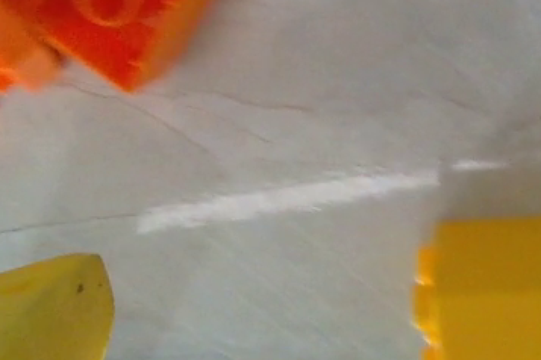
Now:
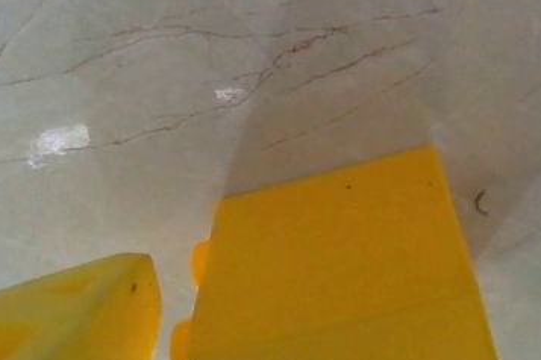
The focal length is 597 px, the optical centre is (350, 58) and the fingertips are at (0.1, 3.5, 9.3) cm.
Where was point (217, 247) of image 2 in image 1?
[445, 248]
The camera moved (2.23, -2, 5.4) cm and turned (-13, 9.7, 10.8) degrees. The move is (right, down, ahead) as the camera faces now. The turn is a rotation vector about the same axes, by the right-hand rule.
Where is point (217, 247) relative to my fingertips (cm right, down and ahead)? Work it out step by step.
In image 1: (445, 248)
Lens distortion: small
Corrected for the turn = (445, 248) rotated by (13, -9.7, -10.8) degrees = (361, 95)
Disparity in y = 95 − 247 = -152 px
Pixels from centre = 95 − 58 = 37 px
Depth = (focal length × move down − pixels from centre × move ahead) ÷ disparity = (597 × (-2) − 37 × 5.4) ÷ (-152) = (-1194 − 199.8) ÷ (-152) = -1393.8 ÷ (-152) = 9.2 cm
Right of the camera = (x − centre x) × depth ÷ focal length = (217 − 350) × 9.2 ÷ 597 = -2.0 cm
Down from the camera = (y − centre y) × depth ÷ focal length = (247 − 58) × 9.2 ÷ 597 = 2.9 cm
Offset = (right, down, depth) − fingertips = (-2.0, 2.9, 9.2) − (0.1, 3.5, 9.3) = (-2.1, -0.6, -0.1) cm
Between the fingers? maybe
